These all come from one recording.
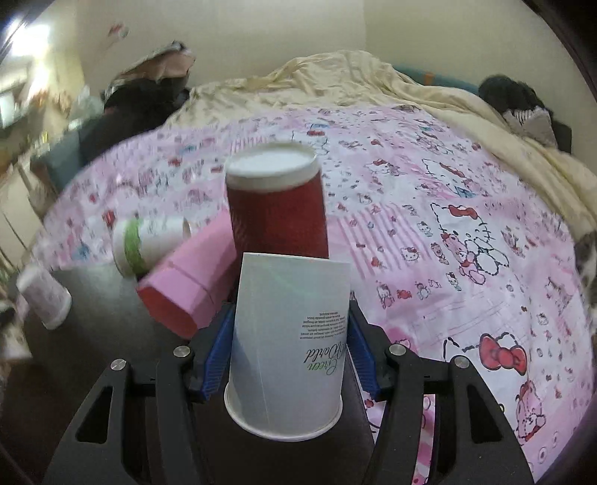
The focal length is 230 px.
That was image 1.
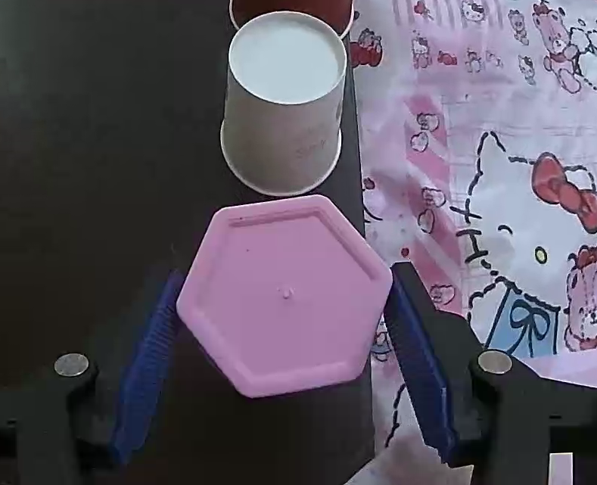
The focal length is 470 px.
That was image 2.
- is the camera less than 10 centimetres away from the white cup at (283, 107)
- no
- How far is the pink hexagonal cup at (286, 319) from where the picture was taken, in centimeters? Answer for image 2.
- about 10.2 centimetres
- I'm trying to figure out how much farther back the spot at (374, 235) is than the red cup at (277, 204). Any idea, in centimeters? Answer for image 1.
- about 11.5 centimetres
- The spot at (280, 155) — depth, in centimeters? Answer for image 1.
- about 13.8 centimetres
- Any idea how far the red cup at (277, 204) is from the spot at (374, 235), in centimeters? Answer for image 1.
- about 15.3 centimetres
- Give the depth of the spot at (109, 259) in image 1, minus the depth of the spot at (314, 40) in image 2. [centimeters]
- 7.0 centimetres
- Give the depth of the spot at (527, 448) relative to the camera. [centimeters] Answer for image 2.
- about 6.1 centimetres
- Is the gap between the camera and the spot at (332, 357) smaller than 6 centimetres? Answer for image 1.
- no
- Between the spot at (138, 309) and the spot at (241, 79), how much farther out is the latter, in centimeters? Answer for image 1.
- about 93.6 centimetres
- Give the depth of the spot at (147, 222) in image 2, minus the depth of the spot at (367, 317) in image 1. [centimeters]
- 7.0 centimetres
